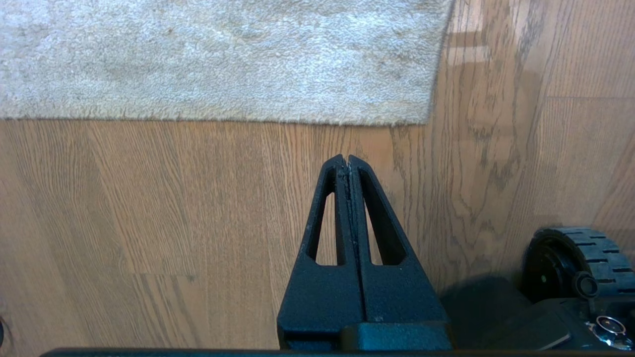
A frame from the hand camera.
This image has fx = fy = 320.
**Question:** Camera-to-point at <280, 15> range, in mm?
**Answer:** around 391 millimeters

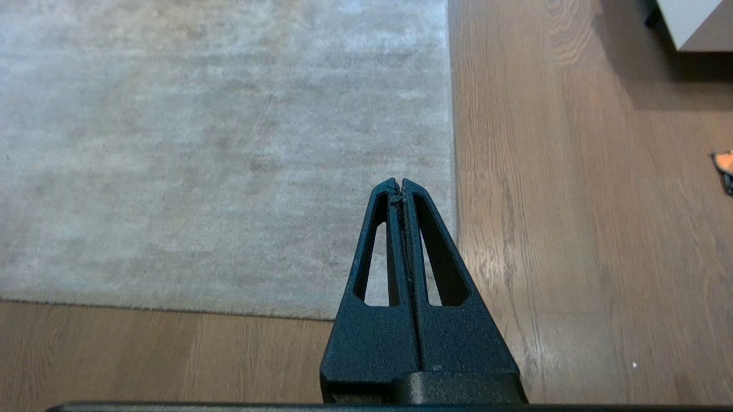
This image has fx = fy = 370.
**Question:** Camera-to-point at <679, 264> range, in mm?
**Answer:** around 718 millimeters

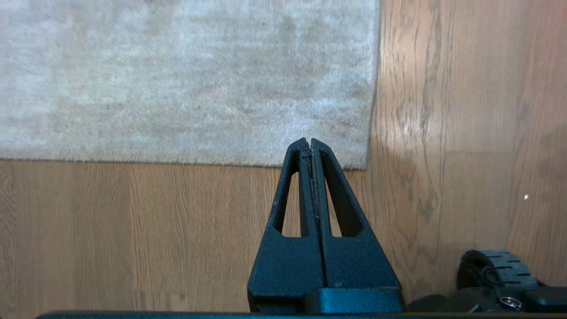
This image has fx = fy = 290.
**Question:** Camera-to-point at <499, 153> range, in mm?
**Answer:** around 558 millimeters

